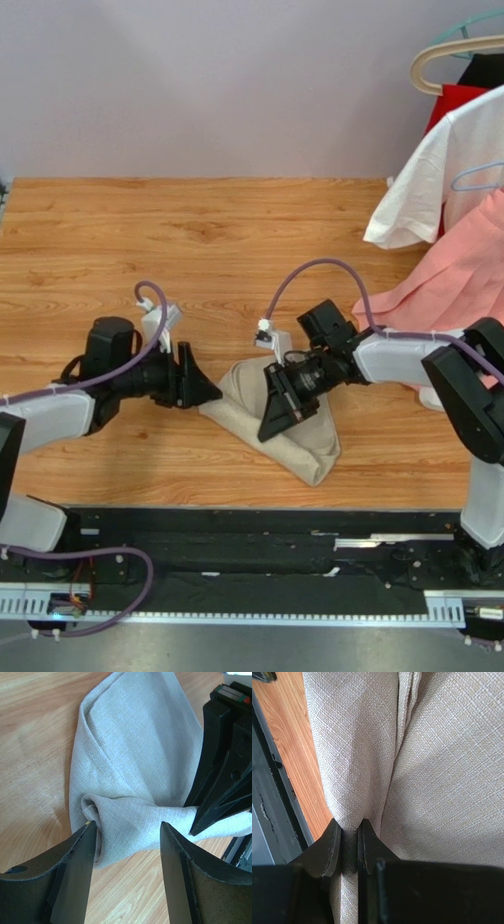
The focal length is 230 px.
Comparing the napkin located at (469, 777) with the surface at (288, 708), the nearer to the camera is the napkin located at (469, 777).
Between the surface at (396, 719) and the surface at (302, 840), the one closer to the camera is the surface at (396, 719).
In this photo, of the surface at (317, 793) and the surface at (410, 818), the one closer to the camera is the surface at (410, 818).
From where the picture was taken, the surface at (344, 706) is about 0.105 m away.
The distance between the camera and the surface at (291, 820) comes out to 0.270 m.
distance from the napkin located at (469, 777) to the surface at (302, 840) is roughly 0.220 m
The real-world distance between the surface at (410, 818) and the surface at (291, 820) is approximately 0.184 m.
